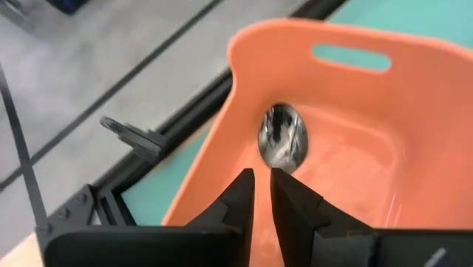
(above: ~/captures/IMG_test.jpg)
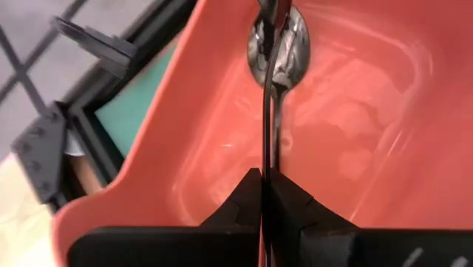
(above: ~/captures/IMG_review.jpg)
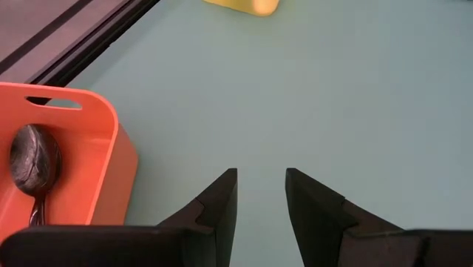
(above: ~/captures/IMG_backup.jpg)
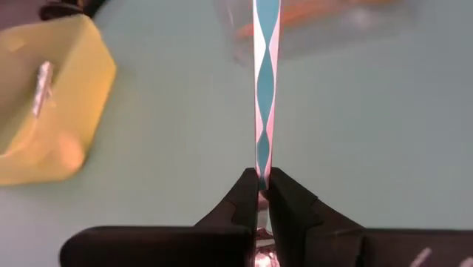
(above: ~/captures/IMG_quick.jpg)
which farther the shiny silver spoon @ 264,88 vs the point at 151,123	the point at 151,123
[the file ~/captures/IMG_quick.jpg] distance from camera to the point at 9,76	27.3 cm
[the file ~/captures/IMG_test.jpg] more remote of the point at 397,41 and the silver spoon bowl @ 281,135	the silver spoon bowl @ 281,135
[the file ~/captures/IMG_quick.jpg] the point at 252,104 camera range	24.8 cm
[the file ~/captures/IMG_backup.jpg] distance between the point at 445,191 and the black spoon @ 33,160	39.8 cm
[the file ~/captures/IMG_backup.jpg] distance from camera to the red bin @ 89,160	24.5 cm
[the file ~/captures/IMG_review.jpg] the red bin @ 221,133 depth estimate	16.7 cm
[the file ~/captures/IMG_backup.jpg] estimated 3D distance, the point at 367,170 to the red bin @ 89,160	28.6 cm
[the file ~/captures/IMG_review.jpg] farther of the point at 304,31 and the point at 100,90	the point at 100,90
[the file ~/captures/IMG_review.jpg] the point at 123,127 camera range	19.7 cm
